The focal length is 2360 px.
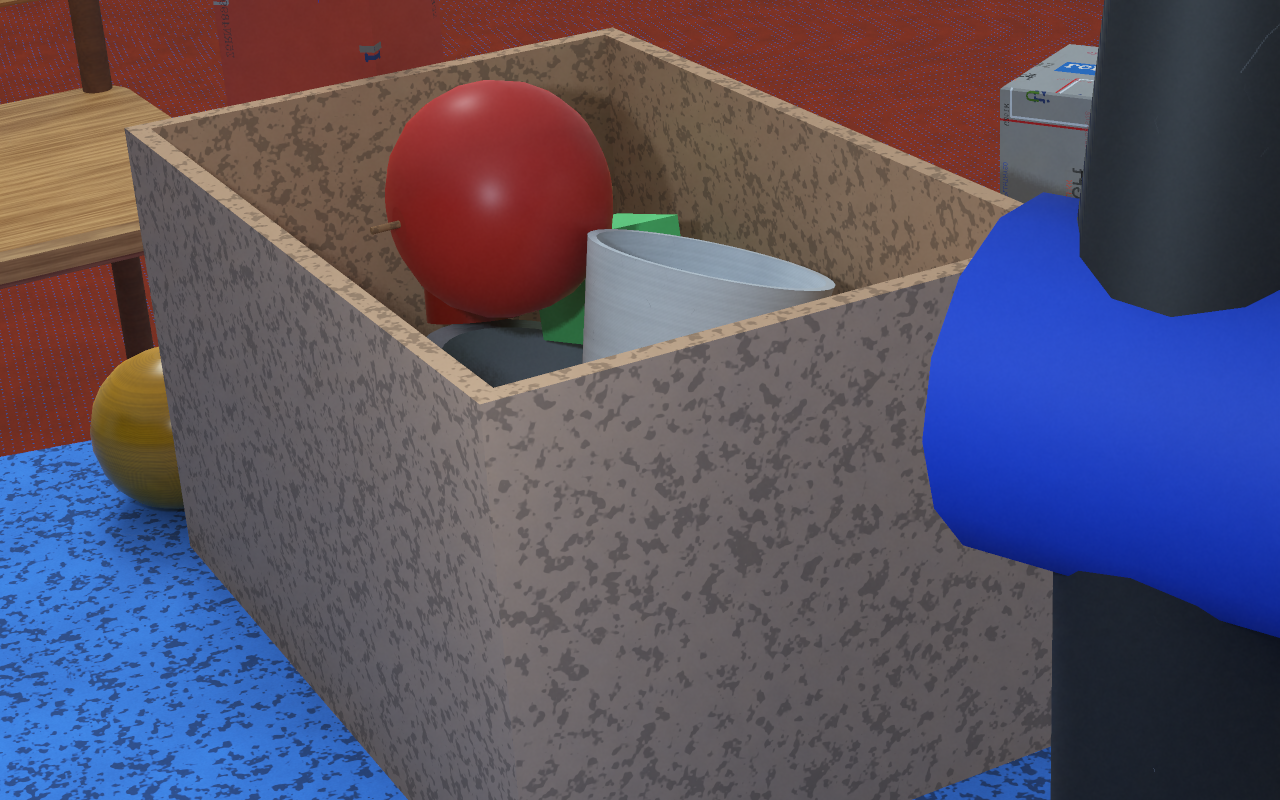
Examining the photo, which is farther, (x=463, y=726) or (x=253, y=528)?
(x=253, y=528)

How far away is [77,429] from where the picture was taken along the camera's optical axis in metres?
2.657

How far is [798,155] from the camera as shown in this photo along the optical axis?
0.815 meters

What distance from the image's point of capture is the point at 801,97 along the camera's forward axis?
143.31 inches

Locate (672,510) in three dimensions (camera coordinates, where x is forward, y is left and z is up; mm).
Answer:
(647, -9, -30)

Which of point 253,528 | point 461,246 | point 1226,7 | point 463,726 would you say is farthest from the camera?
point 253,528

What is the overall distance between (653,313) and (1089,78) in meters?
0.225

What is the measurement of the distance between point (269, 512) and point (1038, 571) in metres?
0.263

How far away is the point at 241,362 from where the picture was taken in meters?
0.791

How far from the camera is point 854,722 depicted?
70.7cm

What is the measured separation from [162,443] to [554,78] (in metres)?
0.208

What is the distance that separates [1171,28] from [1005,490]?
10.5 cm

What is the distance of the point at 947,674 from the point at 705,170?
24.2cm

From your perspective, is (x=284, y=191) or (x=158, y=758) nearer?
(x=158, y=758)

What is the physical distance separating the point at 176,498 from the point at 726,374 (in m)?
0.355

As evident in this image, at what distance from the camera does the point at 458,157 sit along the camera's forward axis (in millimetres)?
769

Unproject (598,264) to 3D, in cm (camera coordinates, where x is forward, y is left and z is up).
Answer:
(75.4, 1.3, 4.3)

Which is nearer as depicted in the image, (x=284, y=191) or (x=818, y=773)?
(x=818, y=773)

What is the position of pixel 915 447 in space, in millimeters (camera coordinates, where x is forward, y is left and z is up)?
(683, -80, -14)

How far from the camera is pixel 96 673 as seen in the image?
0.833 metres

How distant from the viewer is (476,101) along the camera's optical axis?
78.0 cm

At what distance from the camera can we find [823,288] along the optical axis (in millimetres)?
758

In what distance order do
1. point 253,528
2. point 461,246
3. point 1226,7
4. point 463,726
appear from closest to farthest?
point 1226,7, point 463,726, point 461,246, point 253,528
